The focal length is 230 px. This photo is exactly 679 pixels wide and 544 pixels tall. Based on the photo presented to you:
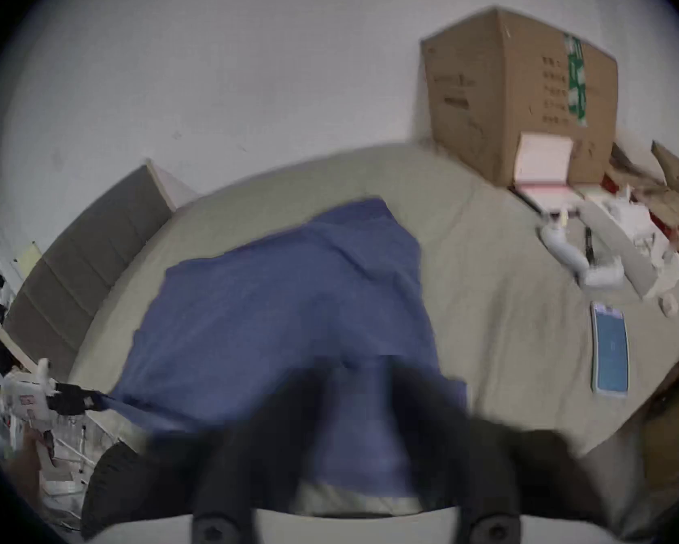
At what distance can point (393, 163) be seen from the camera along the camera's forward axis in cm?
73.2

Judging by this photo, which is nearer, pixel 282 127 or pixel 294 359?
pixel 294 359

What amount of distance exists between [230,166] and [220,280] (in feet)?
2.879

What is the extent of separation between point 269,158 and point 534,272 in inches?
44.87

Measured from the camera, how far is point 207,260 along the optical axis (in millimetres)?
510

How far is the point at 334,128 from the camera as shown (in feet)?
3.029

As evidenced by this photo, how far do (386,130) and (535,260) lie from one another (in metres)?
0.900

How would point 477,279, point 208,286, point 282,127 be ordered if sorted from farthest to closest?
point 282,127, point 208,286, point 477,279

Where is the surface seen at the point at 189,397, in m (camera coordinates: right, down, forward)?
(-0.204, 0.170, 0.240)

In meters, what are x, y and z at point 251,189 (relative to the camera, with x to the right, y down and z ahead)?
(-0.374, -0.343, 0.889)

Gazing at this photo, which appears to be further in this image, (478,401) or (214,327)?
(214,327)

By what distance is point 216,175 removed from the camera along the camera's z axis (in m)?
1.055

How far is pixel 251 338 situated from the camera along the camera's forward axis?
0.296 m

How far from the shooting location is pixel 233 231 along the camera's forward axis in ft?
2.060

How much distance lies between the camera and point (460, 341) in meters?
0.260

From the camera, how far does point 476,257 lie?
0.349 metres

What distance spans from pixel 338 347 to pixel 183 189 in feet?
4.455

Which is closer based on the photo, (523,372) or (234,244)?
(523,372)

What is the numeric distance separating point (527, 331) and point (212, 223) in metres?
0.909

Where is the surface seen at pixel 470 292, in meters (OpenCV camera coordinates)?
(0.195, 0.032, 0.306)

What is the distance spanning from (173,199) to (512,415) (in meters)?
1.644

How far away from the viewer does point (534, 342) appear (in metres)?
0.221

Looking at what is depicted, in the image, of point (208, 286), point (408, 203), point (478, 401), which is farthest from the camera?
point (408, 203)
